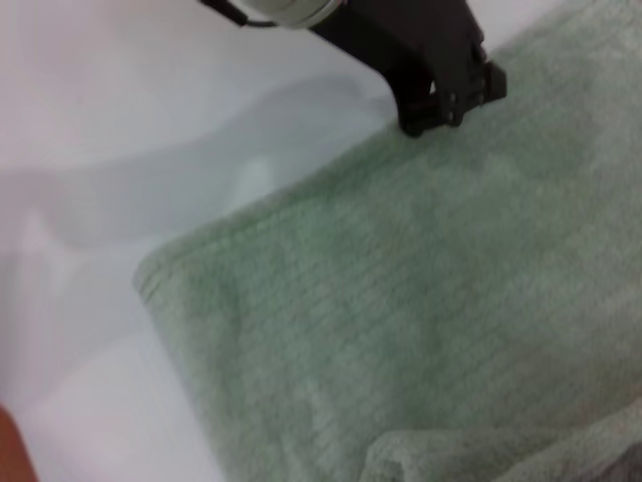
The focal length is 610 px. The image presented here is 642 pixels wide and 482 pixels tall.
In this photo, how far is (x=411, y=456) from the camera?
0.27 m

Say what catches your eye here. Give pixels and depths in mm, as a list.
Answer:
- towel (401, 302): 302 mm
- table (101, 100): 401 mm

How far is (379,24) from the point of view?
10.20 inches

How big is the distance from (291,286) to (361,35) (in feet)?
0.41

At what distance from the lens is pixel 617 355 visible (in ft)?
0.92

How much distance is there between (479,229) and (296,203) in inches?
3.91

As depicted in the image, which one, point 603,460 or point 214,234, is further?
point 214,234

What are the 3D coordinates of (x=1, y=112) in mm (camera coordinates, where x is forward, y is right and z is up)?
(411, -218, 87)

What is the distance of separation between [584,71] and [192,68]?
24.1cm

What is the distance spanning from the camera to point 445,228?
1.044 feet

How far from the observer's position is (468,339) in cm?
29.0

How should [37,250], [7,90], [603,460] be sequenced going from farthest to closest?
[7,90] → [37,250] → [603,460]

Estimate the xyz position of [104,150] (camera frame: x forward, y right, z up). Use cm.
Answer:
(38.1, -13.9, 5.7)

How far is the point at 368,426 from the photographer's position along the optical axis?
276mm

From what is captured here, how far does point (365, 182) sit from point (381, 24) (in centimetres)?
9.7

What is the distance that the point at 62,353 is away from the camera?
1.062ft

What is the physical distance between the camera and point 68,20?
1.455ft

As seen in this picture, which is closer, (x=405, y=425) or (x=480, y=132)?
(x=405, y=425)
